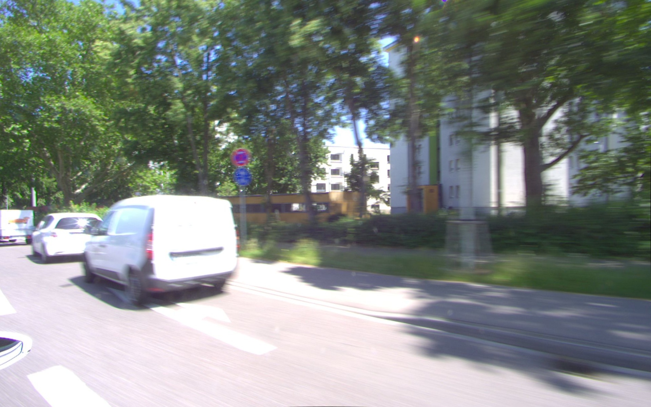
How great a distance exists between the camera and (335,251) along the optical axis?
28.5 ft

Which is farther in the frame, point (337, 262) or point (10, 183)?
point (10, 183)

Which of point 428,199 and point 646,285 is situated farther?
point 428,199

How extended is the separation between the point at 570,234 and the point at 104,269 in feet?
37.4

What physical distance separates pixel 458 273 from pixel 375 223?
5388mm

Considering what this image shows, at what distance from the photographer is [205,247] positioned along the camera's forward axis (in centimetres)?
571

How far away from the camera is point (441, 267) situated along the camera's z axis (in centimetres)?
724

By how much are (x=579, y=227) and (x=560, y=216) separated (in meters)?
0.57

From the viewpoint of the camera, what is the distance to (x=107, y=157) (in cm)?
3347

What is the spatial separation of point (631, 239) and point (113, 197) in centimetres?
5196

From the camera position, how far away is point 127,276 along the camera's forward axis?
574 cm

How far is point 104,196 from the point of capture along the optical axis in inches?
1667

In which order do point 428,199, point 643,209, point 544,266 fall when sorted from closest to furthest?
point 544,266 < point 643,209 < point 428,199

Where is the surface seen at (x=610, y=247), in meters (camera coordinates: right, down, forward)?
(7.48, 0.95, 8.77)

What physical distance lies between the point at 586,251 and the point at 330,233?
26.3ft

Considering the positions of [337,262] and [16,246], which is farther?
[16,246]

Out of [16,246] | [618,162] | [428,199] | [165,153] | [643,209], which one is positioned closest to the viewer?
[643,209]

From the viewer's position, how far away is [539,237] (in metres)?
9.62

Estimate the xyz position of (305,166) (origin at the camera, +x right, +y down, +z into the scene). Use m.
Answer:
(-0.96, -1.97, 15.75)

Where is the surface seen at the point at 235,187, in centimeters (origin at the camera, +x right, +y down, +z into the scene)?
(-1310, -305, 4795)

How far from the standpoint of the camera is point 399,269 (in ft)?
24.5

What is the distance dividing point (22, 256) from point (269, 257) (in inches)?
352

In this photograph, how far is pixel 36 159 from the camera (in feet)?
105
